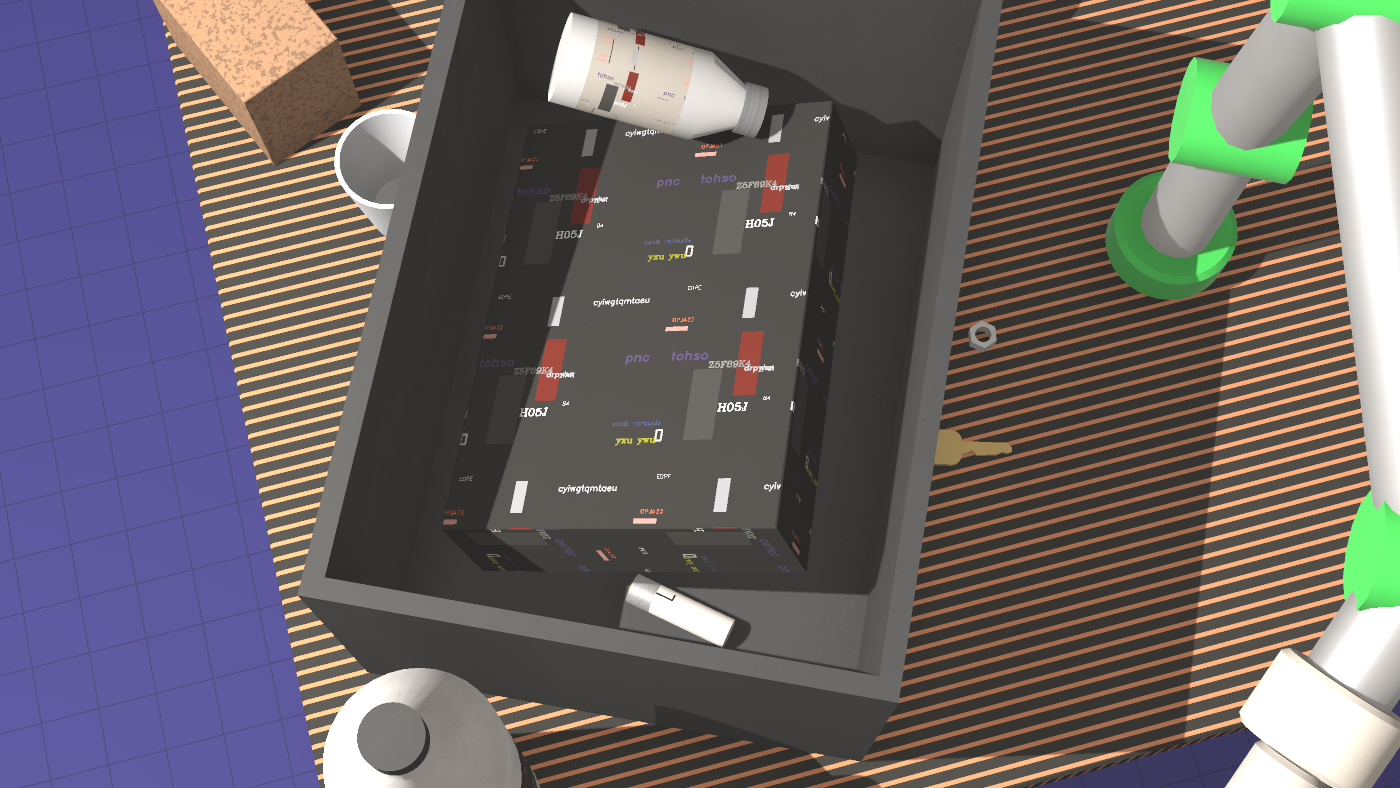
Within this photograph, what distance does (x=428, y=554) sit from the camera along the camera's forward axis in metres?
1.194

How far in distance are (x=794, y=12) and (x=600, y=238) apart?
0.172 m

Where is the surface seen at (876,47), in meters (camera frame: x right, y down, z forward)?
(0.103, -0.202, 1.141)

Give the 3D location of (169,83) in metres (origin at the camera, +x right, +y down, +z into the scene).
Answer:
(-0.604, -0.354, 2.229)

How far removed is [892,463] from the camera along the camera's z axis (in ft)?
3.843

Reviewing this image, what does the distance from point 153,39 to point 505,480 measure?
1.349m

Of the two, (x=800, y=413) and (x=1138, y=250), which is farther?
(x=1138, y=250)

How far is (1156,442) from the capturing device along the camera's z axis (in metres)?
1.221

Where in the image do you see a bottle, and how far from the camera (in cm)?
(651, 82), 110.0 cm

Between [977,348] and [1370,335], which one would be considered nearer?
[1370,335]

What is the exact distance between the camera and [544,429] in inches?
43.11

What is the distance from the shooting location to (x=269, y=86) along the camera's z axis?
1.194 metres

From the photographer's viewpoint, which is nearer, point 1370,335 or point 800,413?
point 1370,335

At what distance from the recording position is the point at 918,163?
1276mm

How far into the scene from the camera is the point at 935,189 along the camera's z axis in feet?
4.002

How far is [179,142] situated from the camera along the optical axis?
7.237ft

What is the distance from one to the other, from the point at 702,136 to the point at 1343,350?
43.3cm

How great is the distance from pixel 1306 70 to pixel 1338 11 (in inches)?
3.38
